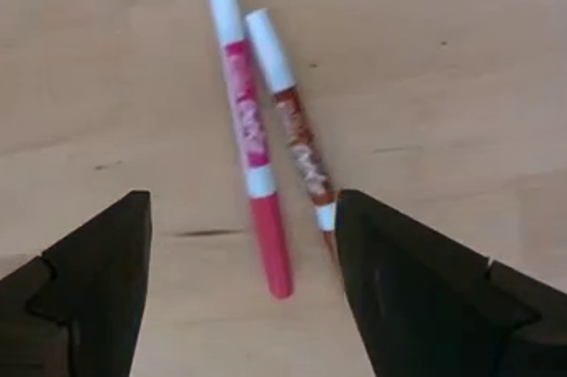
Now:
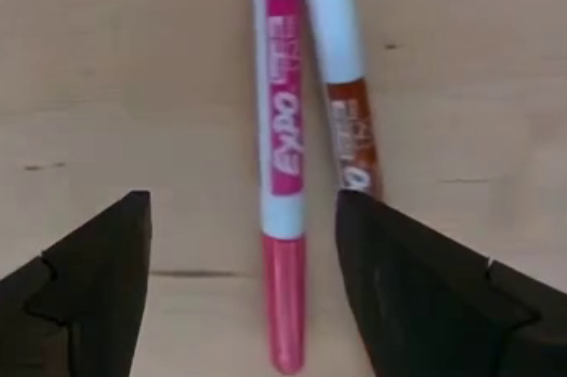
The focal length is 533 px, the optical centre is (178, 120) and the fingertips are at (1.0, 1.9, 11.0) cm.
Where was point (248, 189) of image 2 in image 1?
[233, 166]
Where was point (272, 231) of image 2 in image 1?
[254, 194]
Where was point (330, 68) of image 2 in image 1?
[272, 82]
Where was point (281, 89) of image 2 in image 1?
[242, 99]
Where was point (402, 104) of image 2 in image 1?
[327, 101]
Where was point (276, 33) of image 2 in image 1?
[234, 66]
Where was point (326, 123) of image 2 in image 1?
[278, 119]
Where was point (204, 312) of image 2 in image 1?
[217, 261]
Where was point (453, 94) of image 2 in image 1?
[359, 91]
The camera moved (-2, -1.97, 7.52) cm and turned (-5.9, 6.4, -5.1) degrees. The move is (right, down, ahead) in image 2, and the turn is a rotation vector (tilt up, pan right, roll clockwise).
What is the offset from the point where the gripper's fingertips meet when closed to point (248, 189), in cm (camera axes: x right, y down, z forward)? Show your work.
In image 1: (233, 166)
Lens distortion: small
Without the rotation = (233, 166) rotated by (5.9, -6.4, 5.1) degrees = (171, 113)
Shift in x = 171 - 248 = -77 px
Pixels from centre = 171 - 178 = -7 px
Depth = (focal length * move right - pixels from centre * move ahead) / shift = (533 * (-2) - (-7) * 7.52) / (-77) = (-1066 - (-52.64)) / (-77) = -1013.36 / (-77) = 13.2 cm
Right of the camera = (x - centre x) * depth / focal length = (248 - 178) * 13.2 / 533 = 1.7 cm
Down from the camera = (y - centre y) * depth / focal length = (189 - 120) * 13.2 / 533 = 1.7 cm
From the fingertips = (right, down, depth) - fingertips = (1.7, 1.7, 13.2) - (1.0, 1.9, 11.0) = (0.7, -0.2, 2.2) cm
If I closed now, would that point be between the fingertips? no
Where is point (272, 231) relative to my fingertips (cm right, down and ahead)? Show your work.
In image 1: (254, 194)
Lens distortion: small
Without the rotation = (254, 194) rotated by (5.9, -6.4, 5.1) degrees = (189, 142)
Shift in y = 142 - 231 = -89 px
Pixels from centre = 142 - 120 = 22 px
Depth = (focal length * move down - pixels from centre * move ahead) / shift = (533 * (-1.97) - 22 * 7.52) / (-89) = (-1050.01 - 165.44) / (-89) = -1215.45 / (-89) = 13.7 cm
Right of the camera = (x - centre x) * depth / focal length = (272 - 178) * 13.7 / 533 = 2.4 cm
Down from the camera = (y - centre y) * depth / focal length = (231 - 120) * 13.7 / 533 = 2.9 cm
From the fingertips = (right, down, depth) - fingertips = (2.4, 2.9, 13.7) - (1.0, 1.9, 11.0) = (1.4, 1.0, 2.7) cm
If I closed now, would that point be between the fingertips? no
